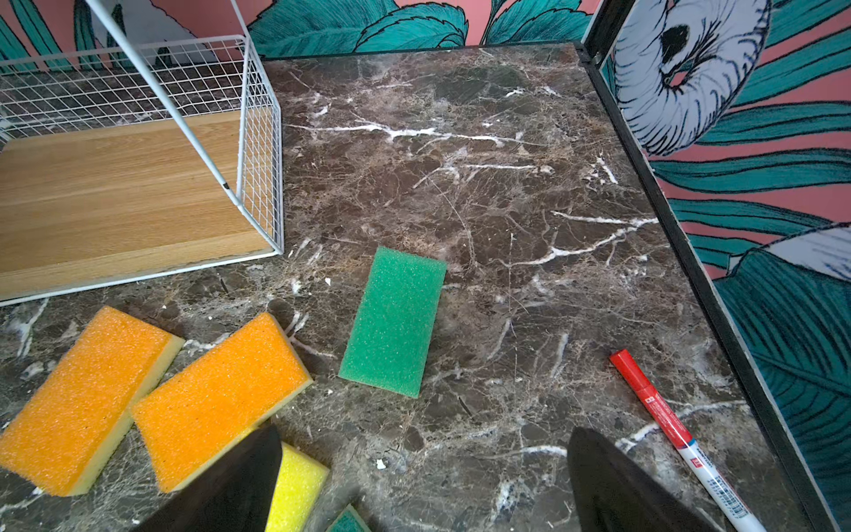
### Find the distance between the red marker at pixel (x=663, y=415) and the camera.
approximately 24.2 cm

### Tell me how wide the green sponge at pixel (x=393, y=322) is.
approximately 6.7 cm

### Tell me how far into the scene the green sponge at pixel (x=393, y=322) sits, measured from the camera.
approximately 26.1 cm

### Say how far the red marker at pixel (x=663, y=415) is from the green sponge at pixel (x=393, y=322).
approximately 23.1 cm

